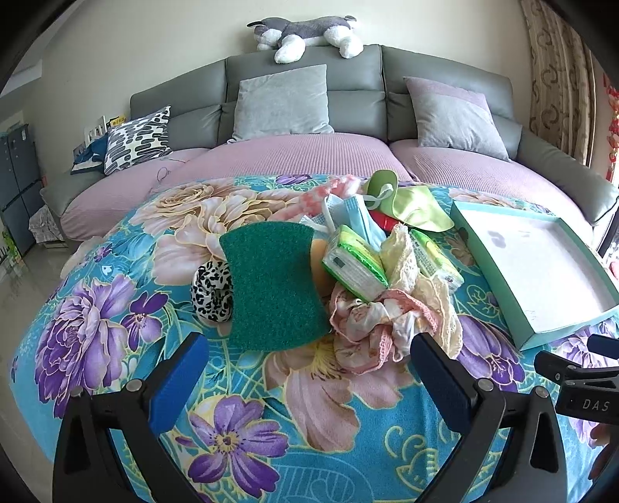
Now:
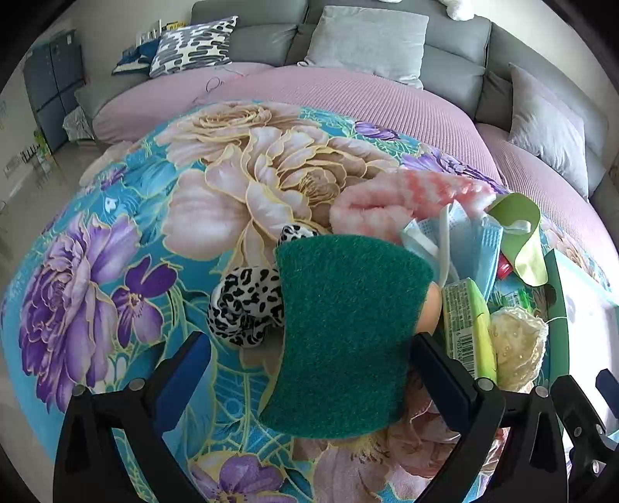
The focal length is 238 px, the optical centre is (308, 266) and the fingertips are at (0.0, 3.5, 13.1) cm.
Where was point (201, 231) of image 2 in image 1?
[180, 268]
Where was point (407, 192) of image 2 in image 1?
[303, 203]
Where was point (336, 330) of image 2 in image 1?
[259, 270]
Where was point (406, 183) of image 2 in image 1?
[302, 198]
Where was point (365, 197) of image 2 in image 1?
[280, 217]
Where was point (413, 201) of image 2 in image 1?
[307, 206]
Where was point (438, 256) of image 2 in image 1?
[328, 231]
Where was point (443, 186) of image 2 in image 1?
[322, 189]
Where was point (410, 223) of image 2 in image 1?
[303, 218]
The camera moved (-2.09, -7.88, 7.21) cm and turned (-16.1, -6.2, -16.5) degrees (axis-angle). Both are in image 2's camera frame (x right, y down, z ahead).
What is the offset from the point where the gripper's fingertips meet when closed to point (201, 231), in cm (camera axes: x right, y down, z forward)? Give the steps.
In image 1: (180, 268)
Lens distortion: large, but it has little effect on this depth
Corrected for the turn = (180, 268) rotated by (16.1, 6.2, 16.5) degrees = (219, 168)
Disparity in y = 168 - 231 = -63 px
Pixels from centre = 168 - 266 = -98 px
Depth = (focal length · move down - pixels from centre · move ahead) / disparity = (238 · (-7.88) - (-98) · 7.21) / (-63) = (-1875.44 - (-706.58)) / (-63) = -1168.86 / (-63) = 18.6 cm
Right of the camera ≈ -9.0 cm
Down from the camera ≈ -3.0 cm
From the fingertips = (right, down, depth) - fingertips = (-9.0, -3.0, 18.6) - (0.0, 3.5, 13.1) = (-9.0, -6.5, 5.5) cm
Between the fingers? no
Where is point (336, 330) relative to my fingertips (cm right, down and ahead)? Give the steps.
In image 1: (259, 270)
Lens distortion: small
Corrected for the turn = (259, 270) rotated by (16.1, 6.2, 16.5) degrees = (294, 192)
Disparity in y = 192 - 330 = -138 px
Pixels from centre = 192 - 266 = -74 px
Depth = (focal length · move down - pixels from centre · move ahead) / disparity = (238 · (-7.88) - (-74) · 7.21) / (-138) = (-1875.44 - (-533.54)) / (-138) = -1341.9 / (-138) = 9.7 cm
Right of the camera = (x - centre x) · depth / focal length = (336 - 308) · 9.7 / 238 = 1.1 cm
Down from the camera = (y - centre y) · depth / focal length = (330 - 266) · 9.7 / 238 = 2.6 cm
From the fingertips = (right, down, depth) - fingertips = (1.1, 2.6, 9.7) - (0.0, 3.5, 13.1) = (1.1, -0.9, -3.4) cm
Between the fingers? maybe
